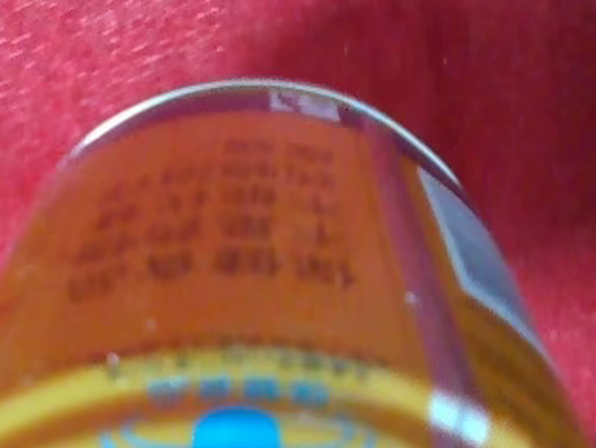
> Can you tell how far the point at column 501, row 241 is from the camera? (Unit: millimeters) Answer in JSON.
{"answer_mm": 214}
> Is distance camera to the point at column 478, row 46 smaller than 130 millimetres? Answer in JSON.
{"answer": false}
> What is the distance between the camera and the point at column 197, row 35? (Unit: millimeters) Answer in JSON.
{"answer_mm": 197}
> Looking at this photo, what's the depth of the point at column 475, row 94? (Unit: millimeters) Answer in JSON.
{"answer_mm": 202}
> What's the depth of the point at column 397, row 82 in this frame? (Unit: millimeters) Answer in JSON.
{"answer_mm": 201}
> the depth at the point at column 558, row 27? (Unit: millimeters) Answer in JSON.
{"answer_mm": 198}
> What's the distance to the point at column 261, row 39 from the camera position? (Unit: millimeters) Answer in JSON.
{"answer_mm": 198}
